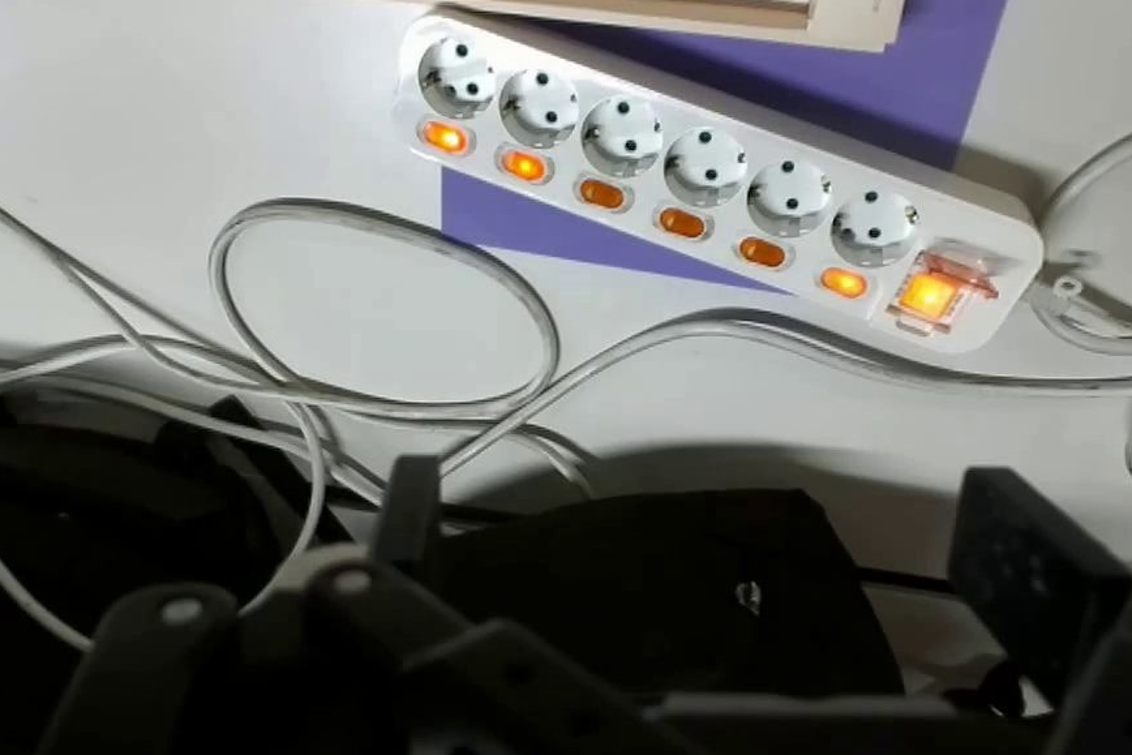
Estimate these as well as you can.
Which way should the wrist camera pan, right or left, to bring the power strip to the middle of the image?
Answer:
Right
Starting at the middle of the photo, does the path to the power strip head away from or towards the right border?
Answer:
Towards
